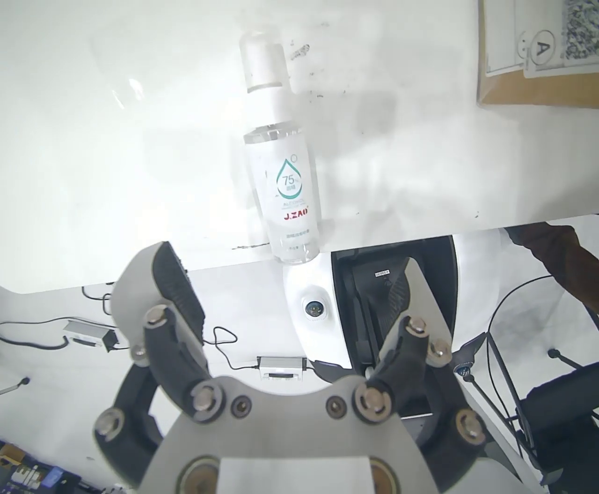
From this vantage point, how far off is the white table at (117, 141)?
a. 0.052 m
b. 0.166 m
c. 0.093 m
Answer:
b.
From this vantage point, how far off is the point at (230, 101)?
a. 0.151 m
b. 0.081 m
Answer:
a.
From this vantage point, how far off is the point at (376, 197)?
a. 0.367 m
b. 0.180 m
Answer:
b.
From this vantage point, how far off is the point at (121, 158)?
a. 0.173 m
b. 0.053 m
c. 0.313 m
d. 0.096 m
Answer:
a.
From this vantage point, how far off is the point at (102, 302)?
a. 0.153 m
b. 1.089 m
c. 0.294 m
d. 0.566 m
Answer:
b.
From this vantage point, how far off is the point at (142, 123)?
a. 0.088 m
b. 0.048 m
c. 0.027 m
d. 0.160 m
Answer:
d.
How far off is the point at (205, 149) from whoever took this picture?
a. 0.055 m
b. 0.080 m
c. 0.116 m
d. 0.168 m
Answer:
d.
